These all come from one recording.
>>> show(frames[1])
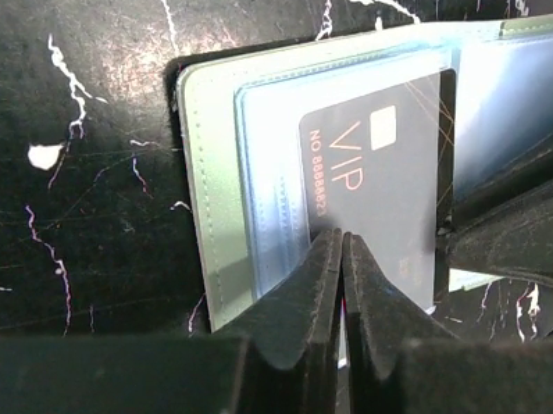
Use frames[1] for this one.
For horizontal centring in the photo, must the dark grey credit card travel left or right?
Left

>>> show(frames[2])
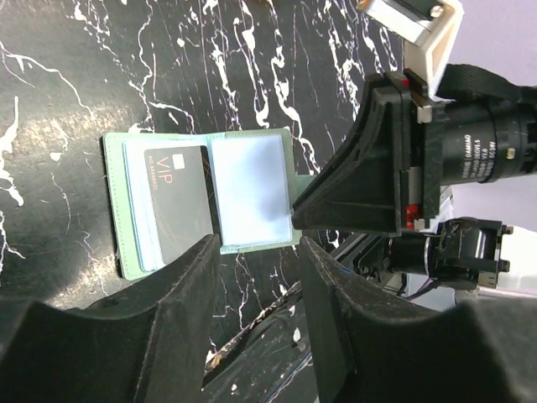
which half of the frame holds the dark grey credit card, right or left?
Left

